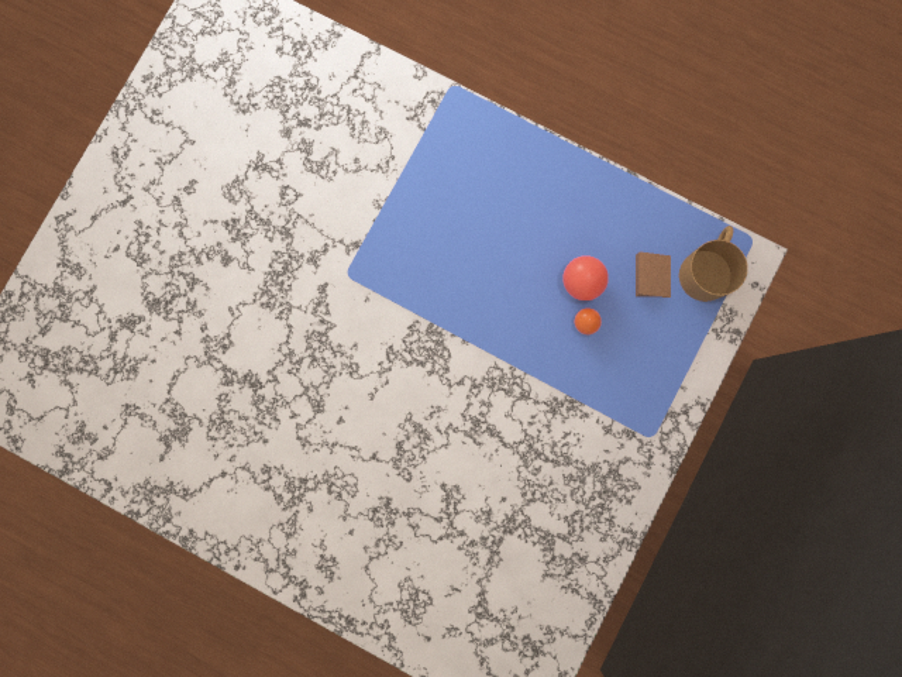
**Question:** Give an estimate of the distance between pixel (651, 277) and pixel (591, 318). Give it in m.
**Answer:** 0.119 meters

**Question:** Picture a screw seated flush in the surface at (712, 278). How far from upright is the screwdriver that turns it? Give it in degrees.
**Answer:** 0°

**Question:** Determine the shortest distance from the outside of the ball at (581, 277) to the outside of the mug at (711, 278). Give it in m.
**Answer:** 0.114 meters

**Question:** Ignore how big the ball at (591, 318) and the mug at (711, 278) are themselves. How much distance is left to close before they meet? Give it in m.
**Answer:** 0.136 meters

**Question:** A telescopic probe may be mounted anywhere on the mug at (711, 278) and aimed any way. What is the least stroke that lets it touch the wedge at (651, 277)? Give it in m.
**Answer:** 0.012 meters

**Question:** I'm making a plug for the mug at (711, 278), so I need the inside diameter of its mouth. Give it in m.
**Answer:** 0.079 meters

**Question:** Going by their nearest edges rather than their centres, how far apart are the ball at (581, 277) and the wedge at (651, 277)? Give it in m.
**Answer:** 0.049 meters

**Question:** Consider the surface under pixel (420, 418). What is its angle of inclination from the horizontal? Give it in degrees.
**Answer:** 0°

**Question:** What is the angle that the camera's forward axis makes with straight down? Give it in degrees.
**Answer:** 6°

